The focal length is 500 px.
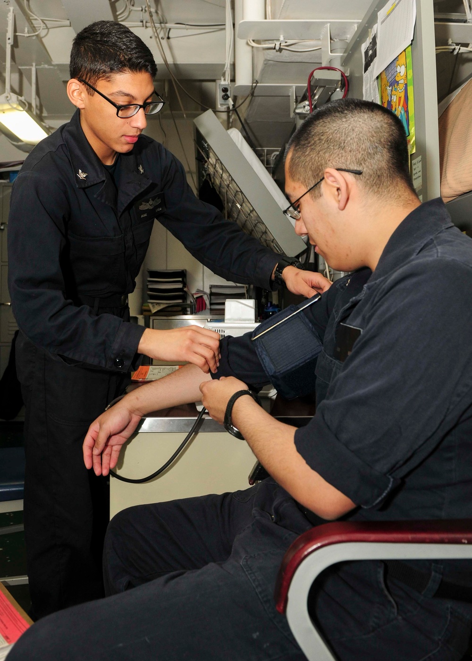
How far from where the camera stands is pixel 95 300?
66.1 inches

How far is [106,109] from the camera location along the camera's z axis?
1.49 m

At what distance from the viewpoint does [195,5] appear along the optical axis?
362 cm

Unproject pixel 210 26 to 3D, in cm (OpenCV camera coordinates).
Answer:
(-19, -235, 388)

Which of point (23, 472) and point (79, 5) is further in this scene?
point (79, 5)

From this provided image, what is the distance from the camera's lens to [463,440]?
2.65ft

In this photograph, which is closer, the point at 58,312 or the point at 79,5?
the point at 58,312

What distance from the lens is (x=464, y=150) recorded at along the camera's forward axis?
4.56 feet

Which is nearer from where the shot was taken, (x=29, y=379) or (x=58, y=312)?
(x=58, y=312)

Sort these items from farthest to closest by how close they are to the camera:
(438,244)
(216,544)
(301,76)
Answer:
(301,76) > (216,544) > (438,244)

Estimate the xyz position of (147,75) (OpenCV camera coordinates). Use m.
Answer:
(-0.27, -0.77, 1.52)

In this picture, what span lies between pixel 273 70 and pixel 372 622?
2.23 meters

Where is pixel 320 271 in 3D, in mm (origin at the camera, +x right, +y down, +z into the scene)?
(373, -262, 2227)

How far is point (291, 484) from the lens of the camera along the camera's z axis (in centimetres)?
84

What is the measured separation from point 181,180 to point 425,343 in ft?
4.64

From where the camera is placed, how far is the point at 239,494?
1.27m

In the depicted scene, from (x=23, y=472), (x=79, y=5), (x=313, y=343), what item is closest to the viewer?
(x=313, y=343)

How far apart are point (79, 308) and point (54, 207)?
316mm

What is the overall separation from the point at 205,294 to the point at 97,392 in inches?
137

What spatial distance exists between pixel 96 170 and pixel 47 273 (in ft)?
1.29

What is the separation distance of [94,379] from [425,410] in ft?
3.69

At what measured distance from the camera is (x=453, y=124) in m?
1.48

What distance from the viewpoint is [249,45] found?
6.59ft
